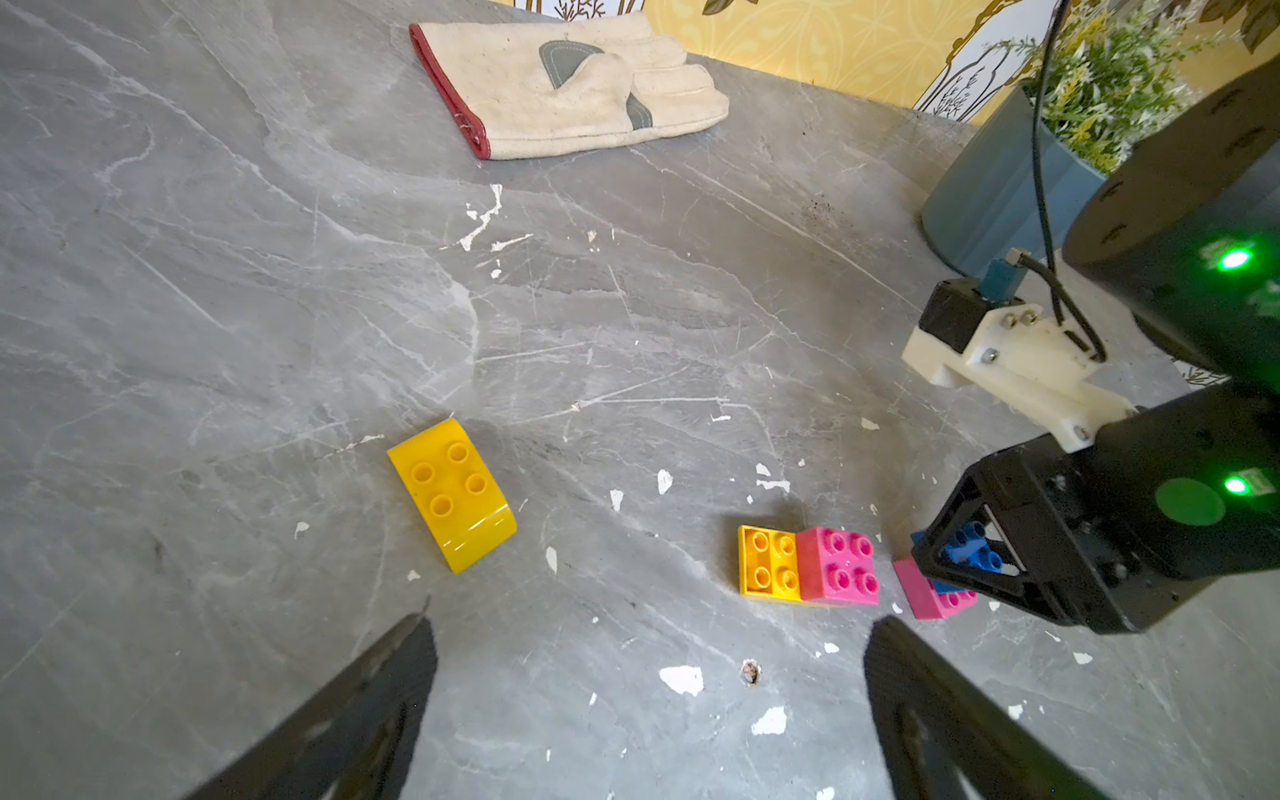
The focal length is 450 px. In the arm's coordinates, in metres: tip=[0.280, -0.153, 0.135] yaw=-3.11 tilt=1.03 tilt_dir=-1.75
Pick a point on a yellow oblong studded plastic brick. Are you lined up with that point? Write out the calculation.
Yellow oblong studded plastic brick: at (460, 501)
Spot straight below the gripper: (551, 652)
Error right in the picture ≈ -0.048 m
Error up in the picture ≈ 0.055 m
Picture right, in the arm's axes = (cos(yaw), sin(yaw)) = (cos(-3.11), sin(-3.11)) = (-1.000, -0.032)
Picture up, in the arm's axes = (-sin(yaw), cos(yaw)) = (0.032, -1.000)
Move = error right × picture right + error up × picture up = -0.048 × (-1.000, -0.032) + 0.055 × (0.032, -1.000) = (0.050, -0.053) m
New position = tip + move = (0.280, -0.153) + (0.050, -0.053) = (0.330, -0.206) m
Distance to move = √(0.050² + (-0.053)²) = 0.073 m
Lined up (within 0.02 m)? 0.073 ≥ 0.02, so no
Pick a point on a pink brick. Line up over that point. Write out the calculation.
Pink brick: at (833, 554)
Spot straight below the gripper: (551, 652)
Error right in the picture ≈ 0.127 m
Error up in the picture ≈ 0.039 m
Picture right, in the arm's axes = (cos(yaw), sin(yaw)) = (cos(-3.11), sin(-3.11)) = (-1.000, -0.032)
Picture up, in the arm's axes = (-sin(yaw), cos(yaw)) = (0.032, -1.000)
Move = error right × picture right + error up × picture up = 0.127 × (-1.000, -0.032) + 0.039 × (0.032, -1.000) = (-0.126, -0.043) m
New position = tip + move = (0.280, -0.153) + (-0.126, -0.043) = (0.154, -0.196) m
Distance to move = √((-0.126)² + (-0.043)²) = 0.133 m
Already lined up (within 0.02 m)? 0.133 ≥ 0.02, so no
